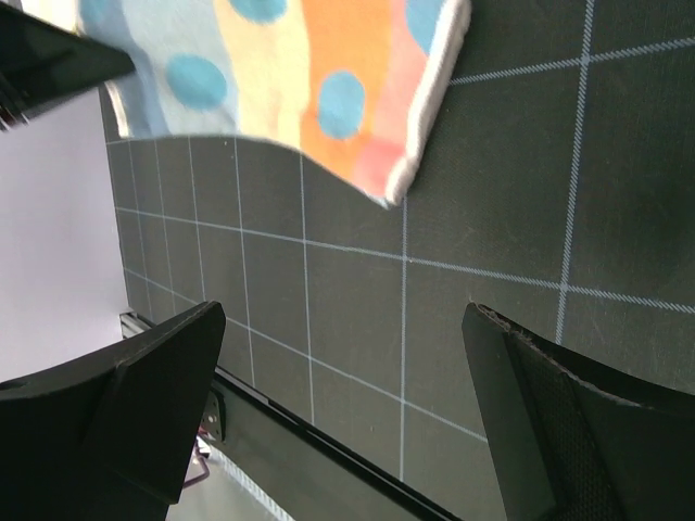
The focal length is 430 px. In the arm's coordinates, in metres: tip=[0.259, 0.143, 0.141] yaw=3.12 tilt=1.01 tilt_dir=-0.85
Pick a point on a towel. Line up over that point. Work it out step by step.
Towel: pixel (339, 81)
Spot straight below the gripper: (511, 262)
Error right in the image ≈ -0.112 m
Error up in the image ≈ 0.106 m
Image right, in the arm's axes = (cos(yaw), sin(yaw)) = (cos(3.12), sin(3.12)) = (-1.000, 0.022)
Image up, in the arm's axes = (-sin(yaw), cos(yaw)) = (-0.022, -1.000)
Move = error right * image right + error up * image up = -0.112 * (-1.000, 0.022) + 0.106 * (-0.022, -1.000) = (0.110, -0.108) m
New position = tip + move = (0.259, 0.143) + (0.110, -0.108) = (0.369, 0.035) m
Distance to move = sqrt(0.110^2 + (-0.108)^2) = 0.154 m
Already lined up (within 0.02 m)? 0.154 >= 0.02, so no
